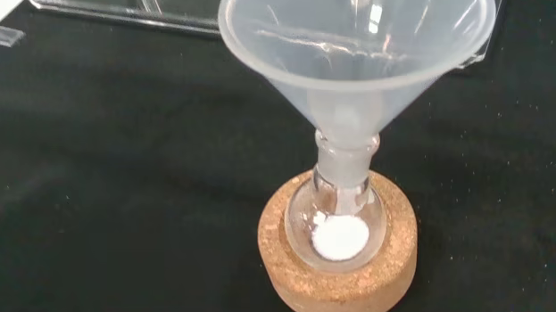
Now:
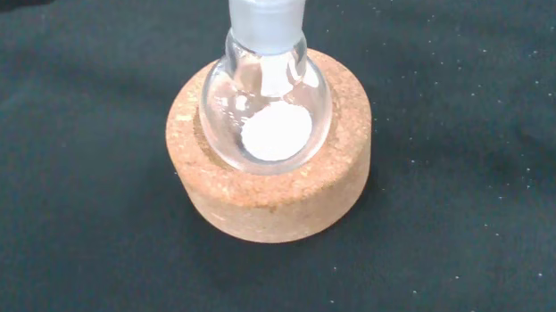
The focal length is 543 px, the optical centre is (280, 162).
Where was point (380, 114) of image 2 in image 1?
[424, 216]
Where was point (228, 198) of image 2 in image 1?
[309, 293]
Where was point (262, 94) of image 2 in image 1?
[336, 212]
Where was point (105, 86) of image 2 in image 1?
[204, 192]
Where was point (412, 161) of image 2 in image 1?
[451, 258]
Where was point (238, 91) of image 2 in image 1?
[317, 210]
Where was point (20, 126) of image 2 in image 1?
[141, 226]
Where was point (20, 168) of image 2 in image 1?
[143, 260]
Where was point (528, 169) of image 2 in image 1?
[546, 265]
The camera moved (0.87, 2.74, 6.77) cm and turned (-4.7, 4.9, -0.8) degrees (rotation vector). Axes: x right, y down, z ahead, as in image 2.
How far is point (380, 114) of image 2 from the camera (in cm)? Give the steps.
Match in image 1: (424, 216)
Lens distortion: small
Corrected for the turn = (424, 216) rotated by (4.7, -4.9, 0.8) degrees = (374, 172)
Shift in y = 172 - 114 = 58 px
Pixels from centre = 172 - 162 = 10 px
Depth = (focal length * move down - pixels from centre * move ahead) / shift = (543 * 2.74 - 10 * 6.77) / 58 = (1487.82 - 67.7) / 58 = 1420.12 / 58 = 24.5 cm
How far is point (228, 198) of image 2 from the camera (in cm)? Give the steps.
Match in image 1: (309, 293)
Lens distortion: small
Corrected for the turn = (309, 293) rotated by (4.7, -4.9, 0.8) degrees = (261, 247)
Shift in y = 247 - 198 = 49 px
Pixels from centre = 247 - 162 = 85 px
Depth = (focal length * move down - pixels from centre * move ahead) / shift = (543 * 2.74 - 85 * 6.77) / 49 = (1487.82 - 575.45) / 49 = 912.37 / 49 = 18.6 cm
